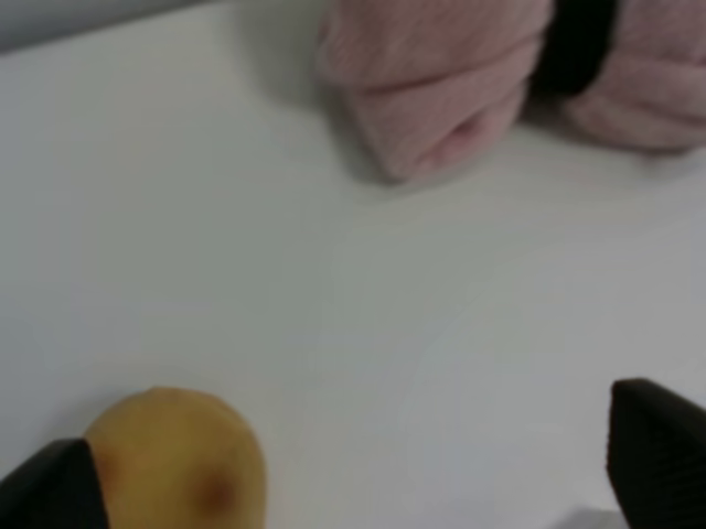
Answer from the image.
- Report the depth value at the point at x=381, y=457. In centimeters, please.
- Around 23.9cm
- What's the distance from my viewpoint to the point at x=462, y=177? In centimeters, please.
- Around 27.7cm
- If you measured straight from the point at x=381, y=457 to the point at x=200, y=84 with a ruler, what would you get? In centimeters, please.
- Around 16.6cm
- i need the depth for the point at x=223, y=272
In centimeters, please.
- Around 25.3cm
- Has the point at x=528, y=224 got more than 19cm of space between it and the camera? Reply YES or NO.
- YES
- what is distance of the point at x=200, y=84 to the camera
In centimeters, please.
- Around 27.8cm
